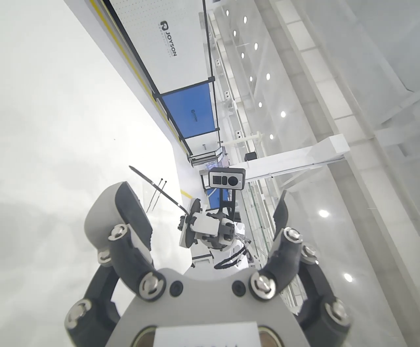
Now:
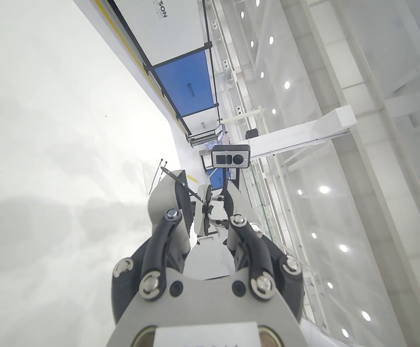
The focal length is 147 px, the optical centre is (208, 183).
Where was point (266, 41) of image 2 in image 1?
[263, 77]
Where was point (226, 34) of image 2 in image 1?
[228, 70]
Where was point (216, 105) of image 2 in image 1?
[217, 129]
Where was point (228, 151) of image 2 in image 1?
[223, 173]
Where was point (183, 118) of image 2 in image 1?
[186, 140]
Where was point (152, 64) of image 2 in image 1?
[160, 92]
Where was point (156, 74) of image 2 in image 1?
[163, 101]
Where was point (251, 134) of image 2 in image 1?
[250, 156]
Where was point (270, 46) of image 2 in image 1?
[267, 81]
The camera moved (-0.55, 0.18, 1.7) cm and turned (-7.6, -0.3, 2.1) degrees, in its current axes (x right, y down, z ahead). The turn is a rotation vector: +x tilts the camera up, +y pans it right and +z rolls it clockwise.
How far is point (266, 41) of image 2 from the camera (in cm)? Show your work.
In image 1: (263, 77)
Lens distortion: small
Without the rotation = (263, 77) rotated by (7.6, 0.3, -2.1) degrees = (266, 41)
Parallax in x = 266 - 266 = 0 px, too small to triangulate
Estimated depth: about 432.6 cm
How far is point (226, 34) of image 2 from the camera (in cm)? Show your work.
In image 1: (228, 70)
Lens distortion: small
Without the rotation = (228, 70) rotated by (7.6, 0.3, -2.1) degrees = (226, 34)
Parallax in x = 226 - 226 = 0 px, too small to triangulate
Estimated depth: about 503.9 cm
